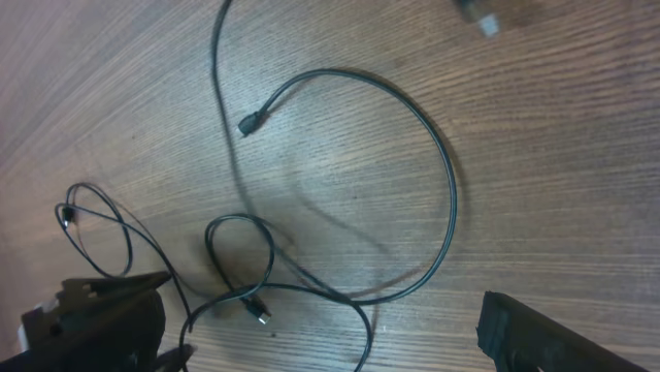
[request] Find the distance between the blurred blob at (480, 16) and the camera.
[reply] ~6.4in.
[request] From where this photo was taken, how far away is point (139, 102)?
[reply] ~12.1in.
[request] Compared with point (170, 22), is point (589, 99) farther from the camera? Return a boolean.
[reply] False
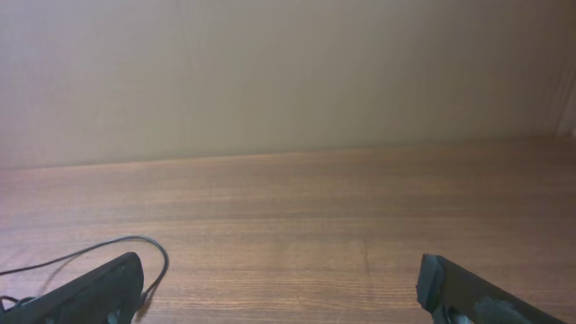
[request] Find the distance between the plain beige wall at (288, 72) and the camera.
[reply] ~22.5in.
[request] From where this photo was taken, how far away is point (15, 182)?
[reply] ~24.8in.
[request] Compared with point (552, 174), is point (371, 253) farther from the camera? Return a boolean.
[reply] False
